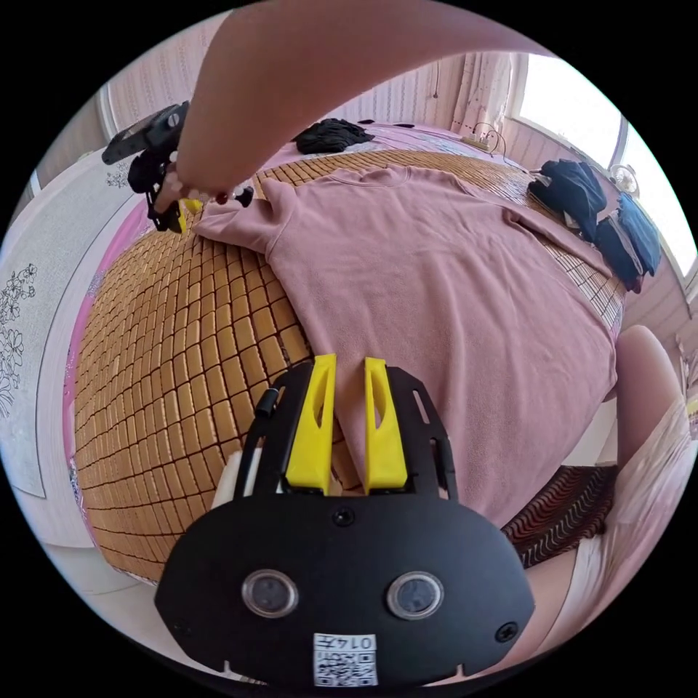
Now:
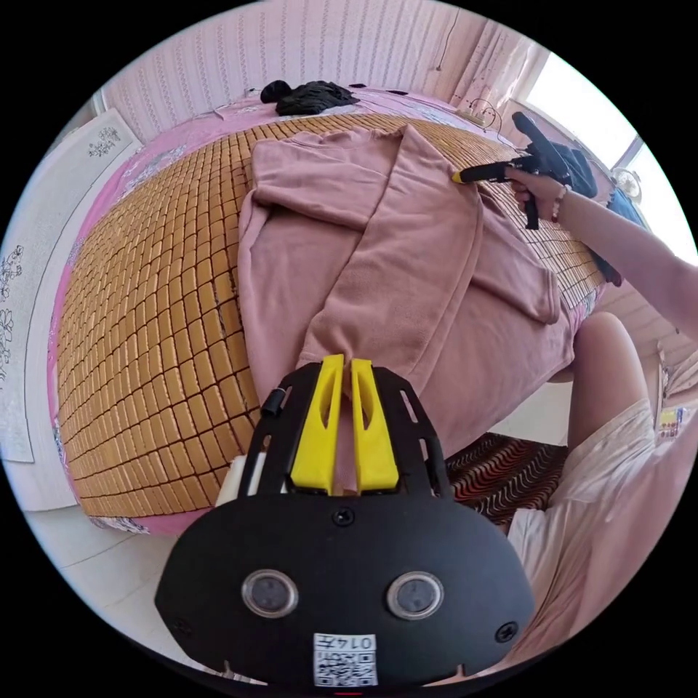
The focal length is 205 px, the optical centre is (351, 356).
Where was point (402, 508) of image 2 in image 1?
on the gripper
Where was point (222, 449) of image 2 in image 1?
hidden
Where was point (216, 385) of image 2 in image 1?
hidden
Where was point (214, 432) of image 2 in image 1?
hidden
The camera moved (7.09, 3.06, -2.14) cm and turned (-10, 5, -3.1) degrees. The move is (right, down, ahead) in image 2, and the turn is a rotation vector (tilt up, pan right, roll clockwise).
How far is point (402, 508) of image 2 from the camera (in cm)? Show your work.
Match in image 1: it moves with the camera, so can't triangulate
Depth by eye ≈ 4.7 cm
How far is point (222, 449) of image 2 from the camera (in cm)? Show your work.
Match in image 1: hidden, so can't triangulate
Depth by eye ≈ 17.2 cm
